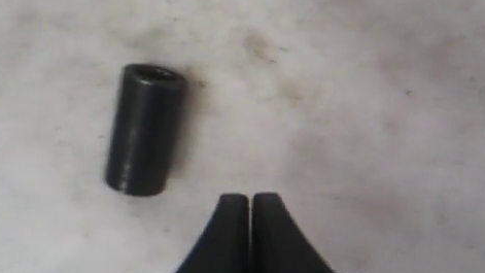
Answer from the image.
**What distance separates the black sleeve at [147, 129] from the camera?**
Depth: 5.4 in.

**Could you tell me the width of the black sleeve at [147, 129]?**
That'd be about 0.7 in.

